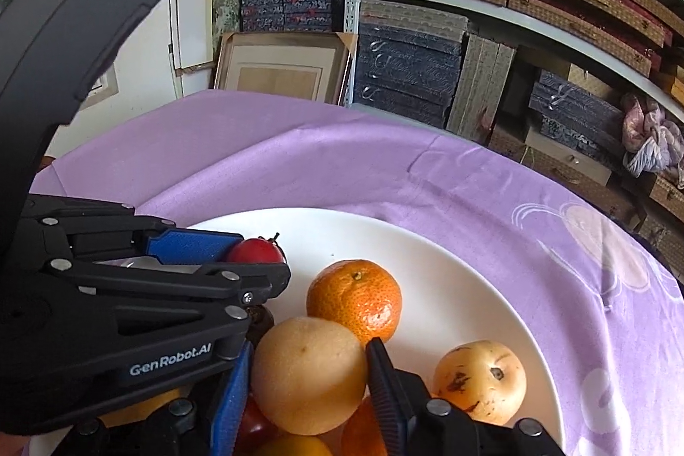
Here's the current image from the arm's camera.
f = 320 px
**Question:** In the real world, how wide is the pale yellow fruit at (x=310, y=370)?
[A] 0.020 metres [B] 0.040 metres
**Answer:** B

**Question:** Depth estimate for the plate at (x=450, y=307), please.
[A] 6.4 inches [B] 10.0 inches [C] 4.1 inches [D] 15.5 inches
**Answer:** A

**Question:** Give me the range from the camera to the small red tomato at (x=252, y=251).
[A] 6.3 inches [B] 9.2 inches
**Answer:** A

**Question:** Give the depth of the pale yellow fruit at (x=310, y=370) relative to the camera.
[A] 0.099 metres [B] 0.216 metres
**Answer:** A

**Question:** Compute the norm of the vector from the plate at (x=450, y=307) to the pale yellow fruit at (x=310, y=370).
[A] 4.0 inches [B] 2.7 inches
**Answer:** A

